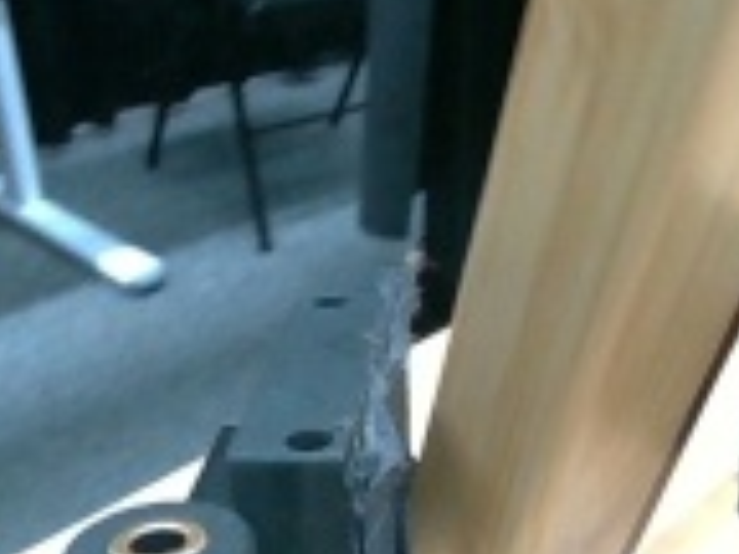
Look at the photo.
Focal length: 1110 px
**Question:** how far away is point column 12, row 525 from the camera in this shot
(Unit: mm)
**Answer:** It's 1368 millimeters away.

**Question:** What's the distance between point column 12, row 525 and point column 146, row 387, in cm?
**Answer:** Straight line: 30.6 centimeters.

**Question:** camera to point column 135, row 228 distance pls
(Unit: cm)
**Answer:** About 205.7 centimeters.

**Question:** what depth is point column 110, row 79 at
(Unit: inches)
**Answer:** Close to 93.6 inches.

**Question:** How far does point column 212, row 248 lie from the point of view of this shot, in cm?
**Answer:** Around 197.8 centimeters.

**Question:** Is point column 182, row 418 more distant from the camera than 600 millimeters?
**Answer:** Yes

